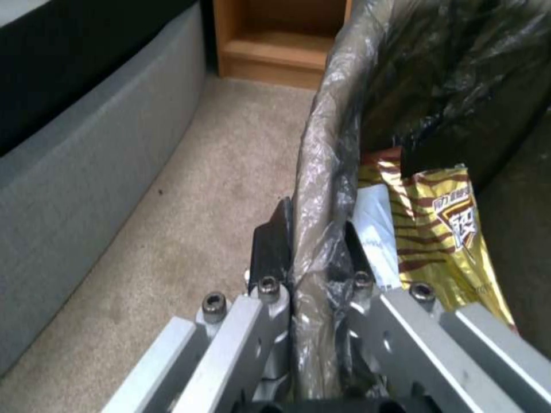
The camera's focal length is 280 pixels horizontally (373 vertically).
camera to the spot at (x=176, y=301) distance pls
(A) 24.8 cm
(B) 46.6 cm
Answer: (B)
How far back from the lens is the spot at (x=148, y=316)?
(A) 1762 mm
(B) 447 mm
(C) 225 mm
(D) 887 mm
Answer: (B)
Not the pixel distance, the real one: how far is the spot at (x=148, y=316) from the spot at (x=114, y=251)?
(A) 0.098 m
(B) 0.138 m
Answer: (B)
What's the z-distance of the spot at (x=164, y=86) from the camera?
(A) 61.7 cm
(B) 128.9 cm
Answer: (A)
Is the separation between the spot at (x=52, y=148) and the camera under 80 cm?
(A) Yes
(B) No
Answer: (A)
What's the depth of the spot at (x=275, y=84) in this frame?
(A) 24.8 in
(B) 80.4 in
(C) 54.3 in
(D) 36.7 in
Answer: (D)
